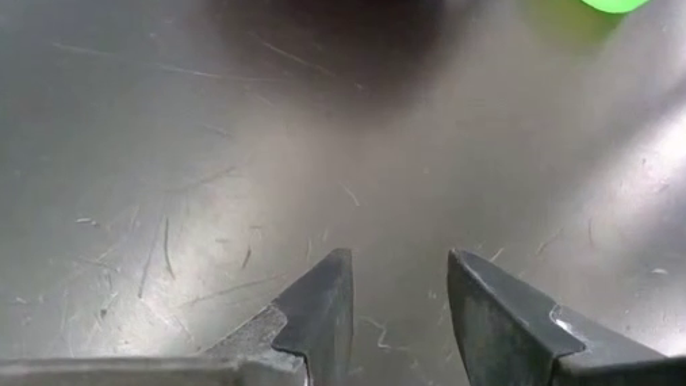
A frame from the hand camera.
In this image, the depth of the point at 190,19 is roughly 26.1 centimetres.
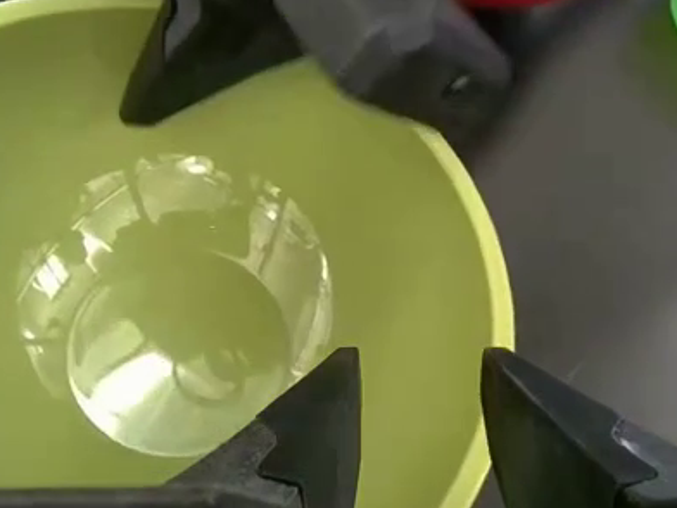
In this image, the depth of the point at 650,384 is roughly 26.2 centimetres.
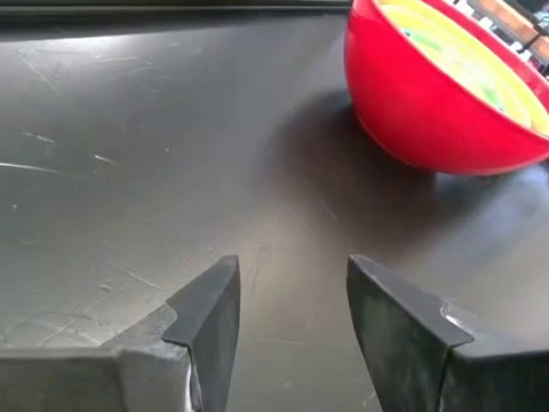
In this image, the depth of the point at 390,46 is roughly 28.6 centimetres.
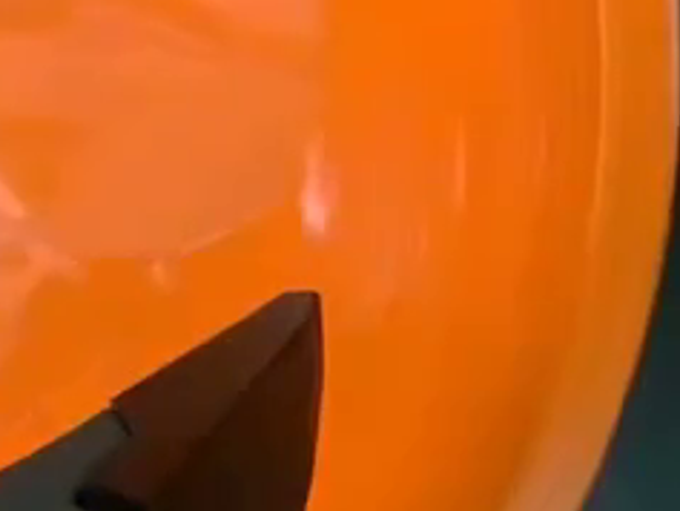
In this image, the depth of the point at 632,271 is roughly 10.0 centimetres.
